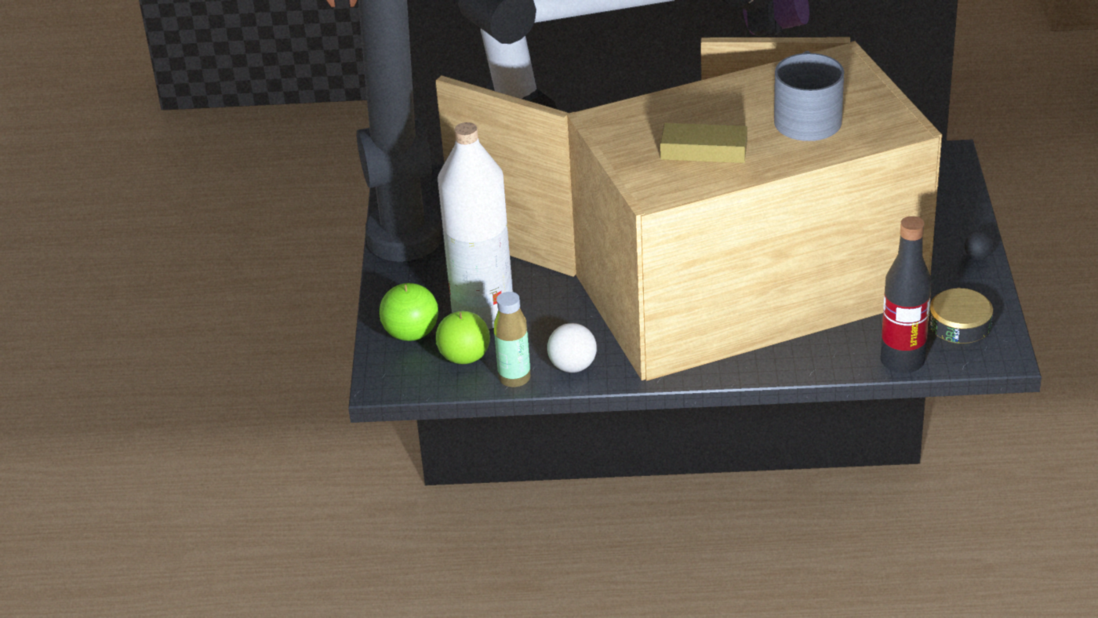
<question>Along the viewing direction, how far away is the bottle located at (474,227) in feet? Reply in plain English.</question>
<answer>Roughly 9.3 feet.</answer>
<question>I'm checking: the spot at (714,416) further than 21 feet from the camera?</question>
<answer>No</answer>
<question>how far away is the mug located at (808,96) from the camera in this shot
I need it in feet. Reply in plain English.</question>
<answer>9.0 feet or so.</answer>
<question>How far is it from the bottle located at (474,227) over to the ball located at (572,347) in feet? Reply in plain English.</question>
<answer>Straight line: 0.7 feet.</answer>
<question>How far back is the spot at (893,52) relative to the can located at (960,315), as seen by the camera in feet? Reply in plain English.</question>
<answer>1.9 feet farther.</answer>
<question>need distance the mug located at (808,96) to the can located at (960,315)
I need it in feet. Reply in plain English.</question>
<answer>Around 1.3 feet, point to point.</answer>
<question>what is distance of the ball located at (572,347) to the camera
I need it in feet. Reply in plain English.</question>
<answer>It's 9.3 feet away.</answer>
<question>What's the camera depth reading for the spot at (738,136) in feet? Reply in plain English.</question>
<answer>The spot at (738,136) sits about 9.0 feet away.</answer>
